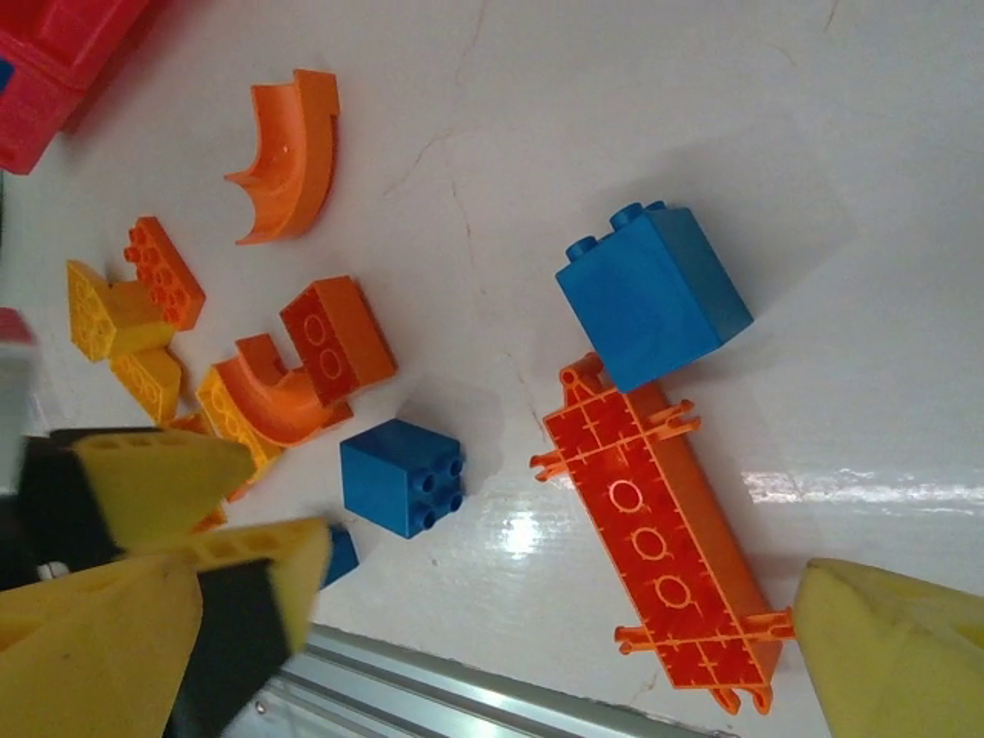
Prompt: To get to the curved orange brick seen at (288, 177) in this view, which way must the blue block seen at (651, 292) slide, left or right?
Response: left

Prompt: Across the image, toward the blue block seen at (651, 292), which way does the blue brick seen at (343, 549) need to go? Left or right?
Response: right

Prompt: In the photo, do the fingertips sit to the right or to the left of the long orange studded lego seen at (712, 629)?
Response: left

